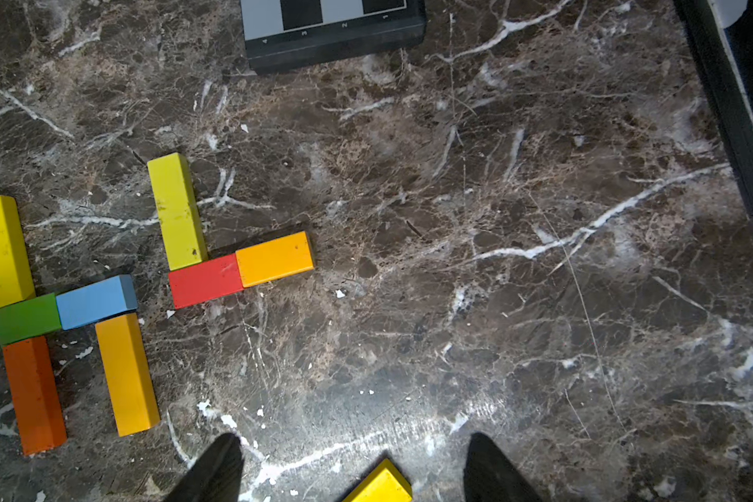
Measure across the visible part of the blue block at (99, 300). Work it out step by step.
True size ≈ 6.4 cm
Edges: (59, 314), (133, 290)
Apparent size = √((133 − 59)² + (314 − 290)²) = 78 px
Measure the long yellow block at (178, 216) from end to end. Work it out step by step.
True size ≈ 8.9 cm
Edges: (165, 156), (189, 265)
Apparent size = √((189 − 165)² + (265 − 156)²) = 112 px
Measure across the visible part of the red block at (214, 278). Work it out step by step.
True size ≈ 5.8 cm
Edges: (172, 291), (239, 271)
Apparent size = √((239 − 172)² + (291 − 271)²) = 70 px
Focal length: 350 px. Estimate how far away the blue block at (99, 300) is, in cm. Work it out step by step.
Depth = focal length × true size ÷ apparent size = 350 × 6.4 ÷ 78 = 28.7 cm
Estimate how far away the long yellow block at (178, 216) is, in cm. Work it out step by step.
Depth = focal length × true size ÷ apparent size = 350 × 8.9 ÷ 112 = 27.8 cm
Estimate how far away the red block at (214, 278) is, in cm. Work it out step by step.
Depth = focal length × true size ÷ apparent size = 350 × 5.8 ÷ 70 = 29.0 cm
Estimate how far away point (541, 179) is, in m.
0.284
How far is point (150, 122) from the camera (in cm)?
31.5
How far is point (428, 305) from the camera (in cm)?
28.8
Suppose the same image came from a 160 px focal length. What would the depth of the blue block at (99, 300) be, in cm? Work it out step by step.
Depth = focal length × true size ÷ apparent size = 160 × 6.4 ÷ 78 = 13.1 cm
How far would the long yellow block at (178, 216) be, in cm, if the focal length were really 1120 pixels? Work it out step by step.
Depth = focal length × true size ÷ apparent size = 1120 × 8.9 ÷ 112 = 89.0 cm
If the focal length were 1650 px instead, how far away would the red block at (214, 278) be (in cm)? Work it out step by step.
Depth = focal length × true size ÷ apparent size = 1650 × 5.8 ÷ 70 = 136.7 cm
